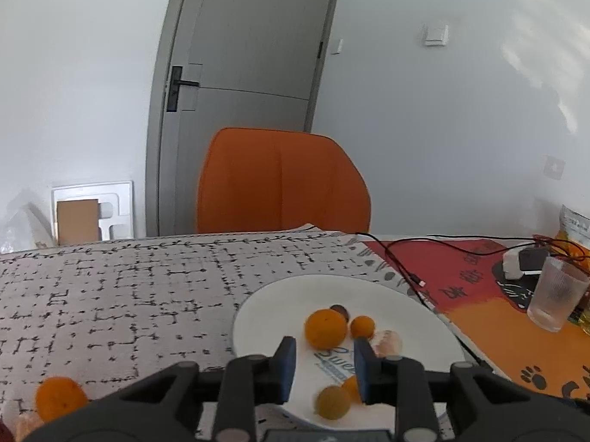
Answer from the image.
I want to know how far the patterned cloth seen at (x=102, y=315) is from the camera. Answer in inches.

Looks like 10.4 inches.

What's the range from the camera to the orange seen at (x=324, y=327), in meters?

About 0.285 meters.

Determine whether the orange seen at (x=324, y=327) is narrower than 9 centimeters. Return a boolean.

True

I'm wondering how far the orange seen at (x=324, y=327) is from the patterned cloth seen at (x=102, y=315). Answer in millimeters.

My estimate is 228 millimeters.

